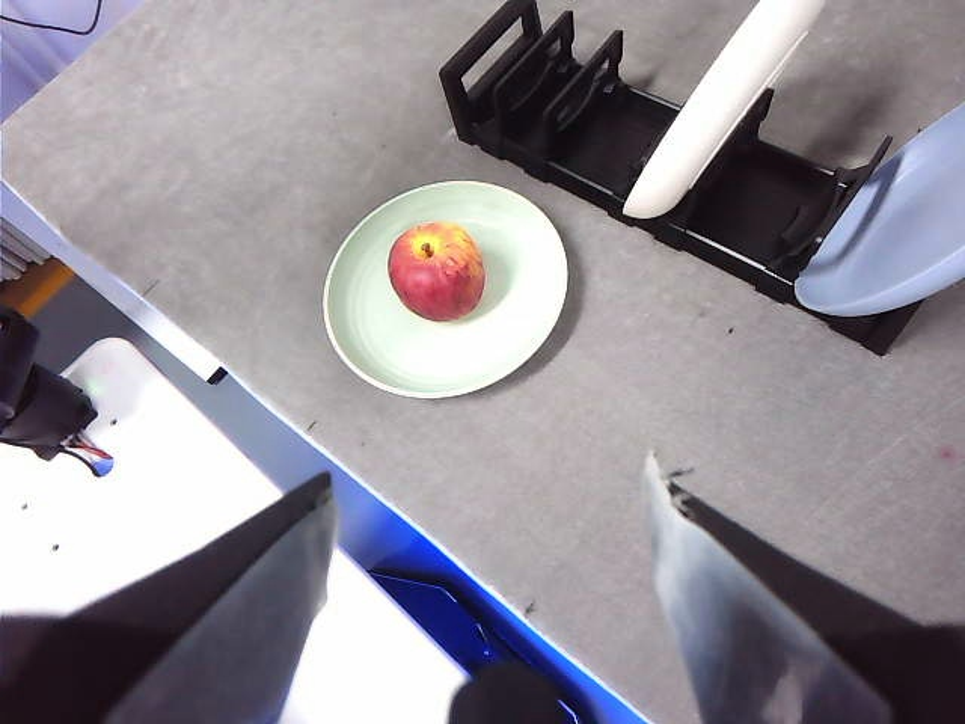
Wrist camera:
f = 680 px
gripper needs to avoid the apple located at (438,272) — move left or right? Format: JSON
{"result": "right"}
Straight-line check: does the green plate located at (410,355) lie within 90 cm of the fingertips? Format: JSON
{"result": true}
